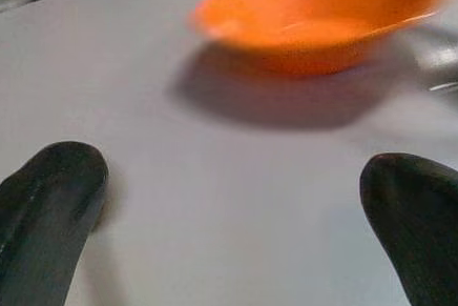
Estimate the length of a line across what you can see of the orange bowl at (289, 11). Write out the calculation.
Actual size: about 17.4 cm
Edge pixels: (194, 14), (435, 8)
Size in the image = sqrt((435 - 194)^2 + (14 - 8)^2) = 241 px
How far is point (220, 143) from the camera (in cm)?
29.5
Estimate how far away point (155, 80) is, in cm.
38.1
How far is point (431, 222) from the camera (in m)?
0.076
